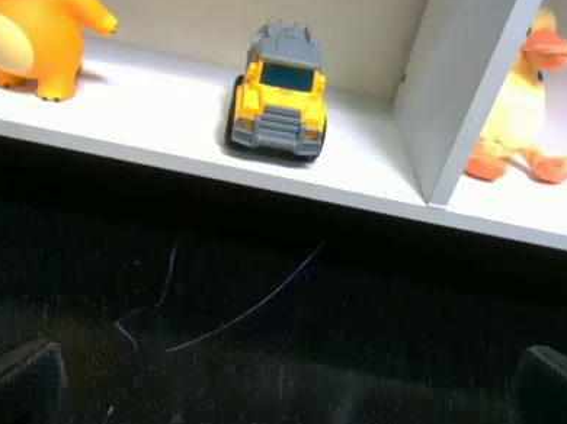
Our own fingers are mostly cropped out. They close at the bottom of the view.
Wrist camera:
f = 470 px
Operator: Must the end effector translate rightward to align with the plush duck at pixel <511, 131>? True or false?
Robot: True
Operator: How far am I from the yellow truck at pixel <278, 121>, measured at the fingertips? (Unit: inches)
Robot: 8.5 inches
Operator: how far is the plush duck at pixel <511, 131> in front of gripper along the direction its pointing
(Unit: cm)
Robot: 29.1 centimetres
